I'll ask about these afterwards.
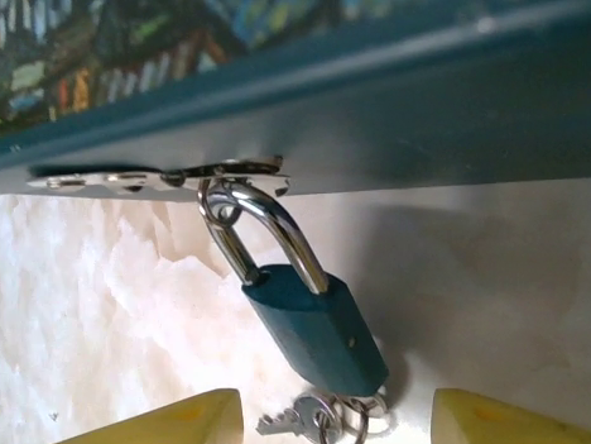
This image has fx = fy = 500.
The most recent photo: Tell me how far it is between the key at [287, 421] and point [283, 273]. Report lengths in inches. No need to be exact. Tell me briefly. About 2 inches apart.
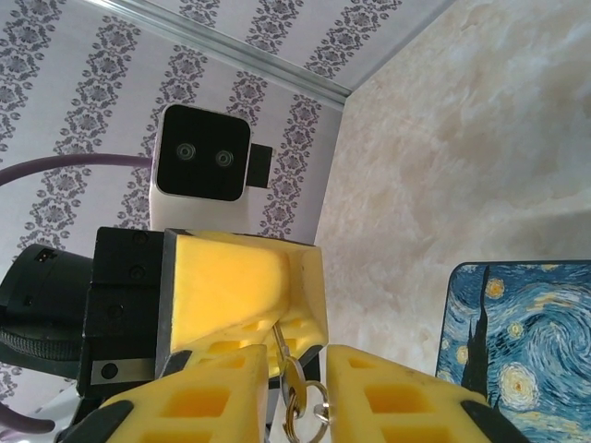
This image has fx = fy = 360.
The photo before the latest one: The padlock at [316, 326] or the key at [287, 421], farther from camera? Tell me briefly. I'd go with the key.
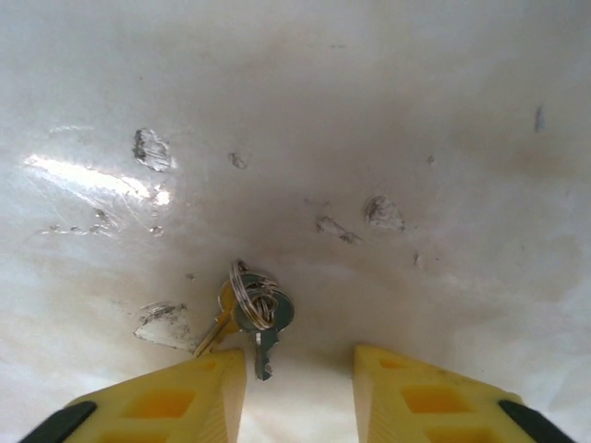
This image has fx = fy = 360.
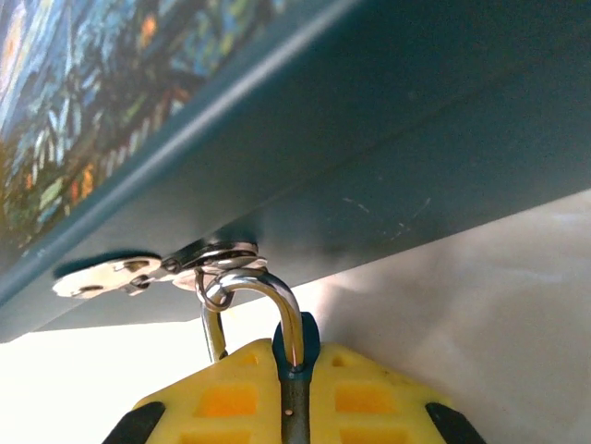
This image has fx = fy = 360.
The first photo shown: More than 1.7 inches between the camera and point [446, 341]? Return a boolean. true
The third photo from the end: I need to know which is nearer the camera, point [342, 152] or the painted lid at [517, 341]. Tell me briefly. That would be the painted lid at [517, 341].
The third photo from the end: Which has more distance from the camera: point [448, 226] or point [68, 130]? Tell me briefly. Point [68, 130], I'd say.
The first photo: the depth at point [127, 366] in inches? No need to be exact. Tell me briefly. About 7 inches.
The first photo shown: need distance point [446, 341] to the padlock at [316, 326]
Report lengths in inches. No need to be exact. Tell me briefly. approx 1 inch
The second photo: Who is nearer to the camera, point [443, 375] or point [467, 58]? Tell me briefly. It's point [443, 375].
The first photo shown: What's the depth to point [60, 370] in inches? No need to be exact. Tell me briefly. Close to 9 inches.
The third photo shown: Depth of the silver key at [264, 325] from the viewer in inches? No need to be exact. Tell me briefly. Around 3 inches.
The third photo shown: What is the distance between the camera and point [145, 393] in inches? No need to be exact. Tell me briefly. Close to 3 inches.
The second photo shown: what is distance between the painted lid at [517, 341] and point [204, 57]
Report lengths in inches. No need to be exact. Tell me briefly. Around 30 inches.
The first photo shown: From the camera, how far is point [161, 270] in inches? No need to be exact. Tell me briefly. Maybe 7 inches.
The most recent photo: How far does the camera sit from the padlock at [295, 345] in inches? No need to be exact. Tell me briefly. Its depth is about 3 inches.
